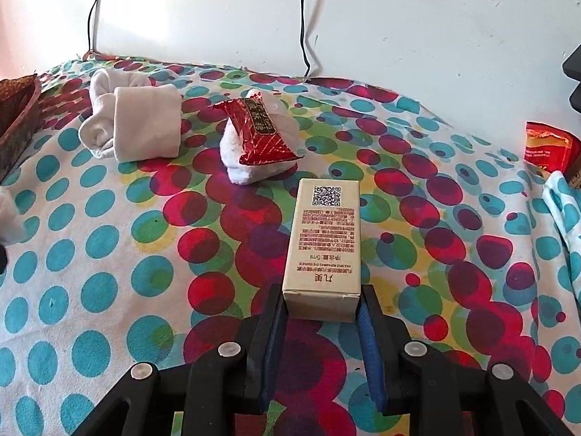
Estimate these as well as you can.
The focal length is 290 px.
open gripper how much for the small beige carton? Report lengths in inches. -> About 1.1in across.
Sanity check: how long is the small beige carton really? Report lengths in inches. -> Around 2.5in, longest side.
